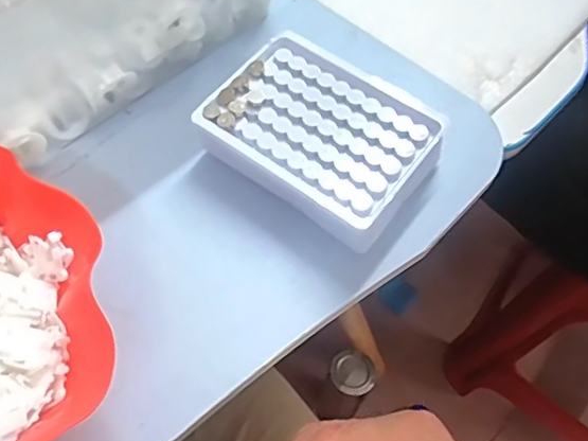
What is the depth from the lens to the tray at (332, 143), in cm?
38.7
